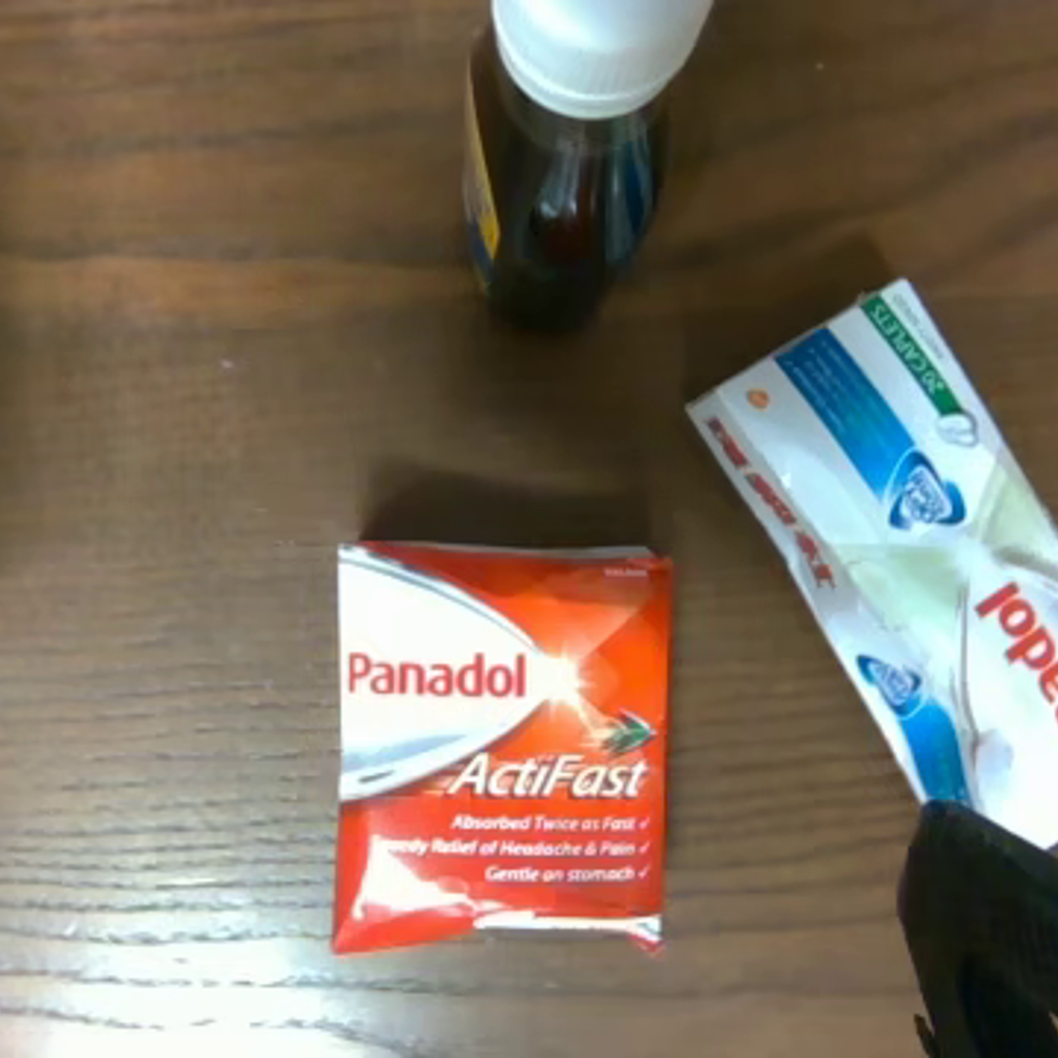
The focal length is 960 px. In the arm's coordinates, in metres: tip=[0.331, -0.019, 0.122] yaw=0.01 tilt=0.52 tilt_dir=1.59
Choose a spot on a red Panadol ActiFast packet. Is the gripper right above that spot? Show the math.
Red Panadol ActiFast packet: at (504, 747)
Spot straight below the gripper: (434, 741)
Error right in the image ~ 0.014 m
Error up in the image ~ -0.001 m
Image right, in the arm's axes = (cos(yaw), sin(yaw)) = (cos(0.01), sin(0.01)) = (1.000, 0.010)
Image up, in the arm's axes = (-sin(yaw), cos(yaw)) = (-0.010, 1.000)
Move = error right * image right + error up * image up = 0.014 * (1.000, 0.010) + (-0.001) * (-0.010, 1.000) = (0.014, -0.001) m
Goal = tip + move = (0.331, -0.019) + (0.014, -0.001) = (0.345, -0.020) m
Length of the move = sqrt(0.014**2 + (-0.001)**2) = 0.014 m
Lined up (within 0.02 m)? 0.014 < 0.02, so yes
